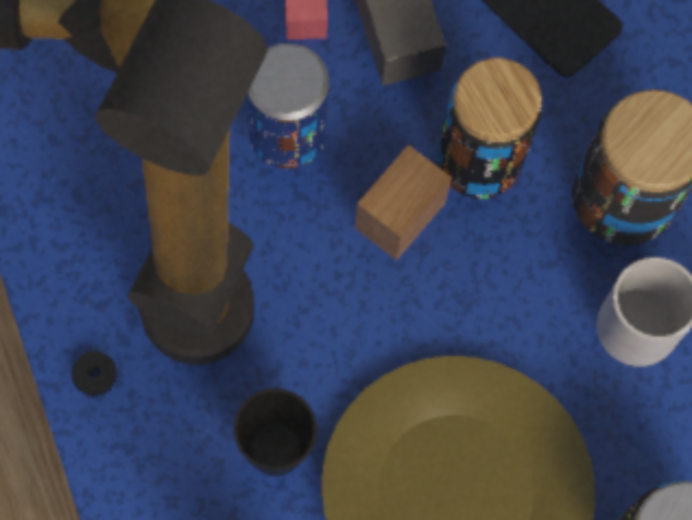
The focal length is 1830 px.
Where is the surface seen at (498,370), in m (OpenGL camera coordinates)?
(0.124, -0.090, -1.515)

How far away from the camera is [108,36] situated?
113.1 centimetres

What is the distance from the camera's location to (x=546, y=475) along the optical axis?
1500 mm

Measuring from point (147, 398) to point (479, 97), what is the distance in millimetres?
367

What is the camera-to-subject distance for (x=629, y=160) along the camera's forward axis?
4.710ft

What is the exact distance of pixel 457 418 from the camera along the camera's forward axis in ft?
4.970

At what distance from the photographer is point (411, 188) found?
1.508 metres

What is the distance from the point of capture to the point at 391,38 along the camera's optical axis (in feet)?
5.110

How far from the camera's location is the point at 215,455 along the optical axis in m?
1.503

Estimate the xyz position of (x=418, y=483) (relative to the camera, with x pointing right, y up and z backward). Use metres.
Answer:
(0.058, -0.182, -1.498)

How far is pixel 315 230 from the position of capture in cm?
156.3

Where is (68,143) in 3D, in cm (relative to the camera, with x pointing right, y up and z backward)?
(-24.0, 10.2, -157.9)

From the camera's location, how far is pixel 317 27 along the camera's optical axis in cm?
159.3
